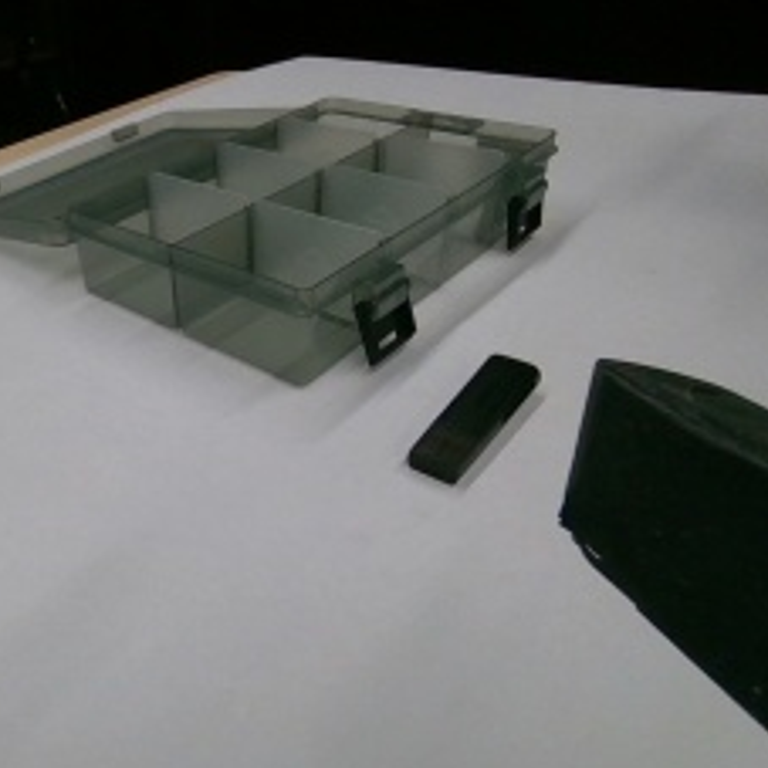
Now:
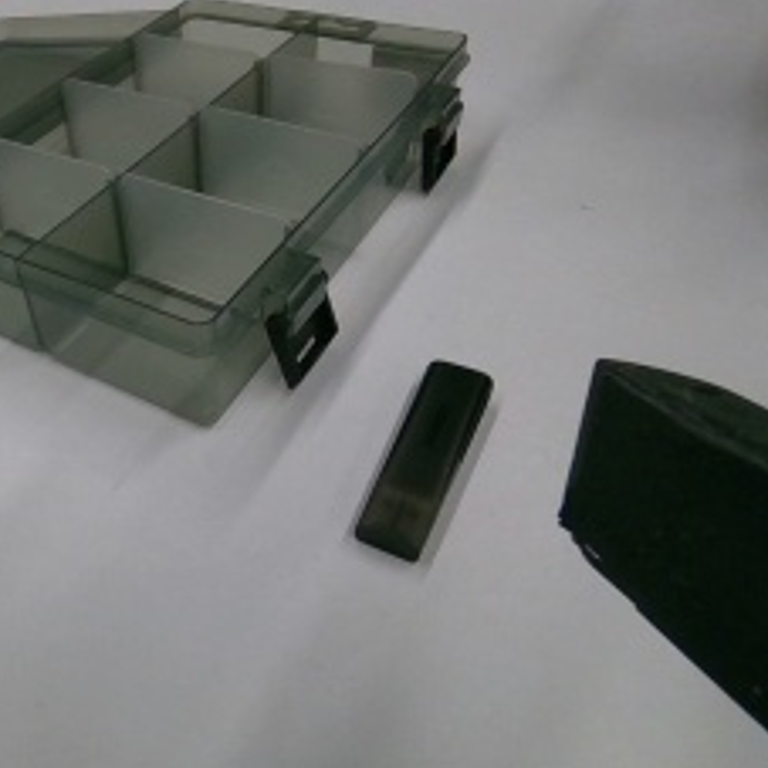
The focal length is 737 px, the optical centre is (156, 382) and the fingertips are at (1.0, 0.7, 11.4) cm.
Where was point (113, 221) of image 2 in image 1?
[245, 236]
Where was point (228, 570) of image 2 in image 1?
[302, 476]
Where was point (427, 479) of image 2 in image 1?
[472, 426]
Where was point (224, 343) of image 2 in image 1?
[321, 311]
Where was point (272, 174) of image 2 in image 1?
[377, 217]
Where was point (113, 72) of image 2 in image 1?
[258, 143]
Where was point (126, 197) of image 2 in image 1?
[257, 218]
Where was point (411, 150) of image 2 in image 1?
[500, 219]
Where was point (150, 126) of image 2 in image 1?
[283, 175]
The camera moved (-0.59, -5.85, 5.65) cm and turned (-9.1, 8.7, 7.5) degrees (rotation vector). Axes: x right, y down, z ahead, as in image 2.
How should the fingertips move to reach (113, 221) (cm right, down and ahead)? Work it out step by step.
Match in image 1: (245, 236)
Lens distortion: small
Corrected for the turn = (245, 236) rotated by (9.1, -8.7, -7.5) degrees = (106, 107)
Disparity in y = 107 - 221 = -114 px
Pixels from centre = 107 - 382 = -275 px
Depth = (focal length * move down - pixels from centre * move ahead) / disparity = (737 * (-5.85) - (-275) * 5.65) / (-114) = (-4311.45 - (-1553.75)) / (-114) = -2757.7 / (-114) = 24.2 cm
Right of the camera = (x - centre x) * depth / focal length = (113 - 156) * 24.2 / 737 = -1.4 cm
Down from the camera = (y - centre y) * depth / focal length = (221 - 382) * 24.2 / 737 = -5.3 cm
Offset = (right, down, depth) - fingertips = (-1.4, -5.3, 24.2) - (1.0, 0.7, 11.4) = (-2.4, -6.0, 12.8) cm
Between the fingers? no
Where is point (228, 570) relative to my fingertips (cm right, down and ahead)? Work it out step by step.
Match in image 1: (302, 476)
Lens distortion: small
Corrected for the turn = (302, 476) rotated by (9.1, -8.7, -7.5) degrees = (191, 346)
Disparity in y = 346 - 570 = -224 px
Pixels from centre = 346 - 382 = -36 px
Depth = (focal length * move down - pixels from centre * move ahead) / disparity = (737 * (-5.85) - (-36) * 5.65) / (-224) = (-4311.45 - (-203.4)) / (-224) = -4108.05 / (-224) = 18.3 cm
Right of the camera = (x - centre x) * depth / focal length = (228 - 156) * 18.3 / 737 = 1.8 cm
Down from the camera = (y - centre y) * depth / focal length = (570 - 382) * 18.3 / 737 = 4.7 cm
Offset = (right, down, depth) - fingertips = (1.8, 4.7, 18.3) - (1.0, 0.7, 11.4) = (0.8, 4.0, 6.9) cm
Between the fingers? no
